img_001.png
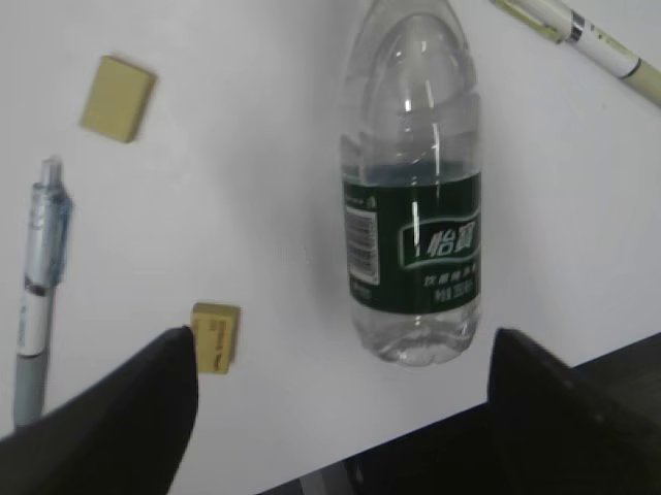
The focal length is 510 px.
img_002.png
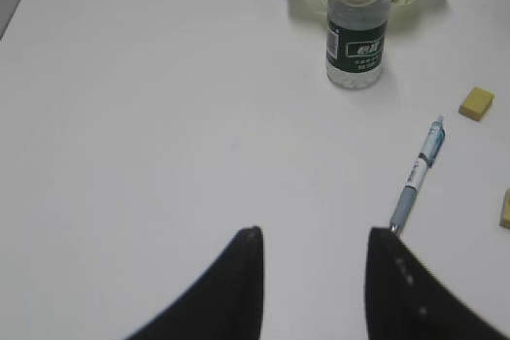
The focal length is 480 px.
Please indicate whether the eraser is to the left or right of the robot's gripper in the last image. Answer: right
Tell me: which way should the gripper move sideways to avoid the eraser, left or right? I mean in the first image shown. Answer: right
